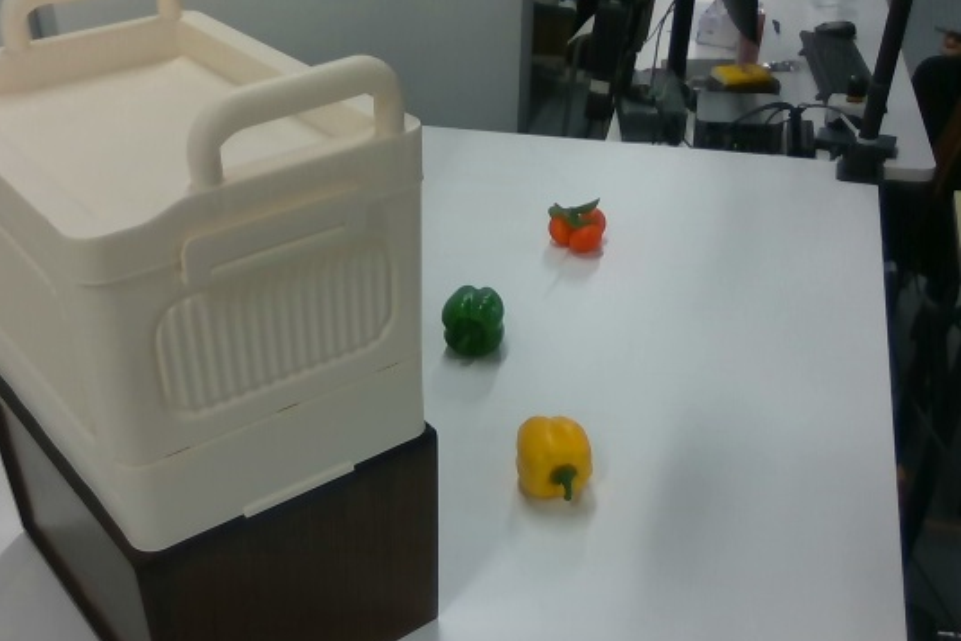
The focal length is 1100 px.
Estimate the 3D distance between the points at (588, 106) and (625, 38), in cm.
6.5
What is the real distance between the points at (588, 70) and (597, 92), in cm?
3.0
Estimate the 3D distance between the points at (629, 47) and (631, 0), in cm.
3.9
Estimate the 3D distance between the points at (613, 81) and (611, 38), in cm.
4.9
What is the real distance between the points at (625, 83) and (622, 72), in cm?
1.1
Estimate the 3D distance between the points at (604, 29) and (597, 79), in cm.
4.7
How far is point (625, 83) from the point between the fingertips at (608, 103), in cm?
4.4
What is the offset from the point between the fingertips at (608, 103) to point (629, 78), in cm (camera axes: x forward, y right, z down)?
2.3, 2.5, -3.1
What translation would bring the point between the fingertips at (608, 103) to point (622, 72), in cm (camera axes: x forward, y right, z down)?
2.3, 1.8, -3.6
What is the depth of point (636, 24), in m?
0.962
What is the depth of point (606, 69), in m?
0.946
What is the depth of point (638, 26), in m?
0.962
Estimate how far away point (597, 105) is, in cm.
98.2
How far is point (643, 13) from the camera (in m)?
0.962
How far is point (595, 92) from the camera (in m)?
0.975
